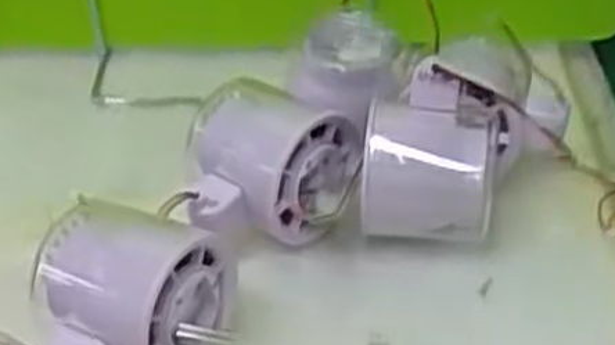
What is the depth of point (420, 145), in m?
0.450
